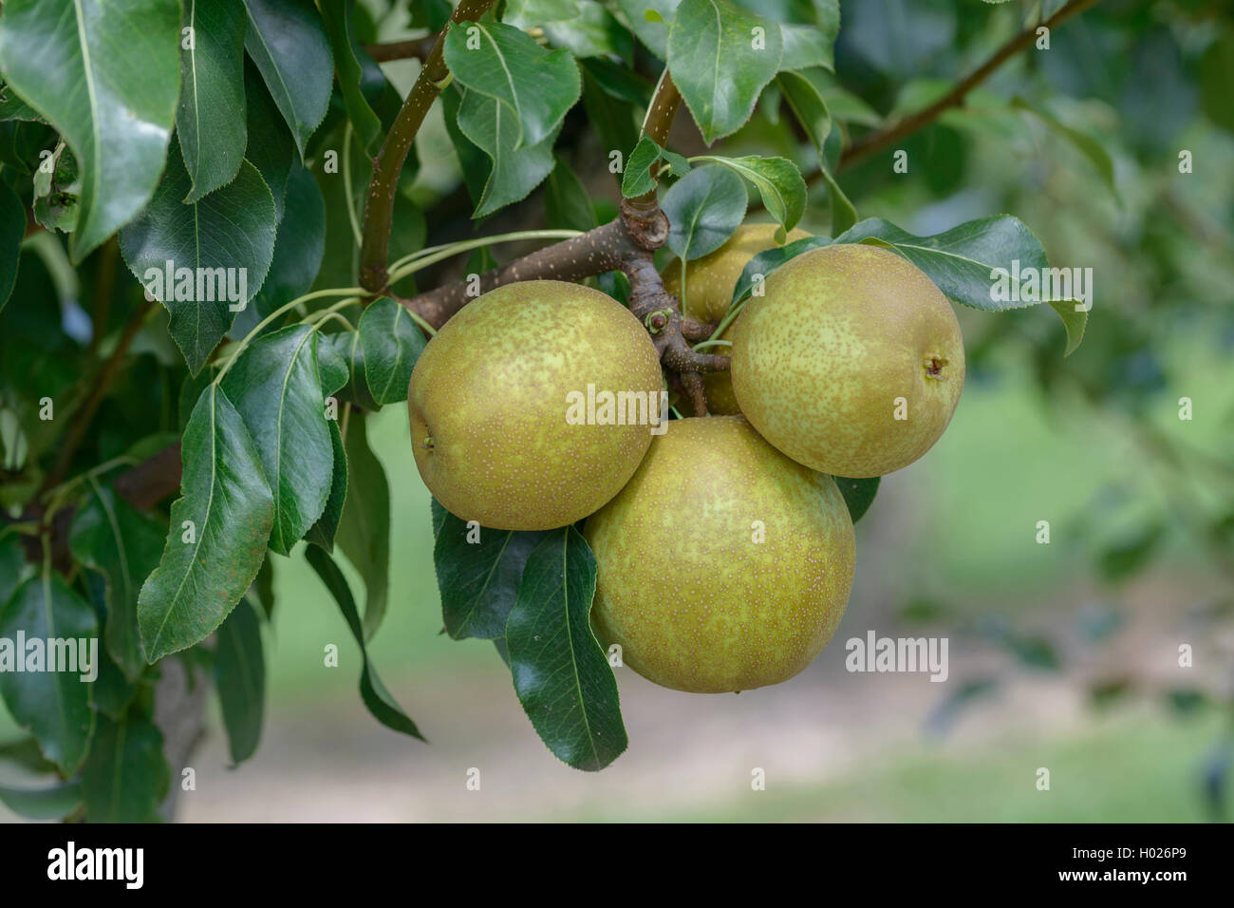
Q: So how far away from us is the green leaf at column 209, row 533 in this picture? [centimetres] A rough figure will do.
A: About 46 cm from the camera.
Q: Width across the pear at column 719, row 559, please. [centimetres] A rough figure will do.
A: Somewhere near 7 cm.
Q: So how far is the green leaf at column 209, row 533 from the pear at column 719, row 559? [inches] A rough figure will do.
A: Estimated: 5 in.
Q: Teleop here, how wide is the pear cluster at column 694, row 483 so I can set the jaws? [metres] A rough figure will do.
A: roughly 0.14 m
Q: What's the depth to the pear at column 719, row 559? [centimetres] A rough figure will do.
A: 46 cm.
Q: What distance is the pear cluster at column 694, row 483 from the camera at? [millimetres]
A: It's 467 mm away.
